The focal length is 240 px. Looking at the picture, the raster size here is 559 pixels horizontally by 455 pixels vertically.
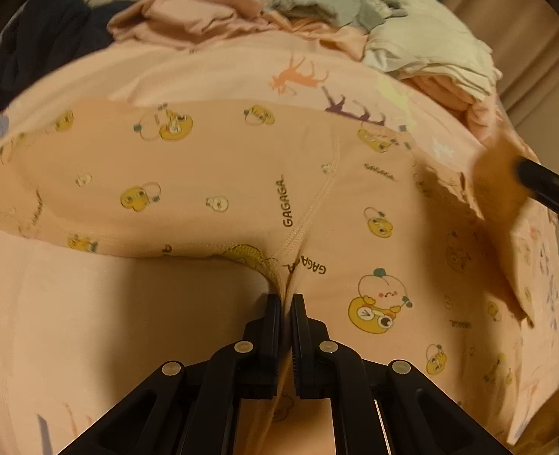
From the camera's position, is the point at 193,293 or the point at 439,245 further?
the point at 439,245

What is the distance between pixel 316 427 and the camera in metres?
0.09

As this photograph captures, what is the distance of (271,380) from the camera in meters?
0.06

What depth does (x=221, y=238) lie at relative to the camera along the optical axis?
129mm

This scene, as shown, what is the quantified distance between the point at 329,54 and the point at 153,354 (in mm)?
414

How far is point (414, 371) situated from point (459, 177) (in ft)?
0.95

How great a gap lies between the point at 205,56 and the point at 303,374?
0.27 m

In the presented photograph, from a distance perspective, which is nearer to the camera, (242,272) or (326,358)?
(326,358)

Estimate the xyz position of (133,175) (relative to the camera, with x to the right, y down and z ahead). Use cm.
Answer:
(-9.5, -3.5, 13.0)

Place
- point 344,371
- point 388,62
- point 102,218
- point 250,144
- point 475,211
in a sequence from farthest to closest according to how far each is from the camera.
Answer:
point 388,62 → point 475,211 → point 250,144 → point 102,218 → point 344,371

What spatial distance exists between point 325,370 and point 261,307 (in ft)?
0.18

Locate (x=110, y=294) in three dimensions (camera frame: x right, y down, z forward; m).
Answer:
(-0.091, 0.034, 0.099)

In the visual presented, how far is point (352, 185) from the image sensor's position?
172 millimetres

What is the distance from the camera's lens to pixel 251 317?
115mm

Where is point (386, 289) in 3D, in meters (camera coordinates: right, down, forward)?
(0.071, 0.040, 0.141)

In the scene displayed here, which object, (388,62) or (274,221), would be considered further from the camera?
(388,62)

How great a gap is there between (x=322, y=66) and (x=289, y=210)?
0.704ft

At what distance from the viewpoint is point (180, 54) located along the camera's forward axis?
0.625 feet

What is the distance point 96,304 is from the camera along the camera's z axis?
0.09 metres

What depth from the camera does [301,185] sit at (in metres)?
0.16

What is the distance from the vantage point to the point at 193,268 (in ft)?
0.39

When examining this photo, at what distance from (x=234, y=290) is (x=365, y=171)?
14.0 centimetres

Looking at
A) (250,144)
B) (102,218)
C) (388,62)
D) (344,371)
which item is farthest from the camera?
(388,62)
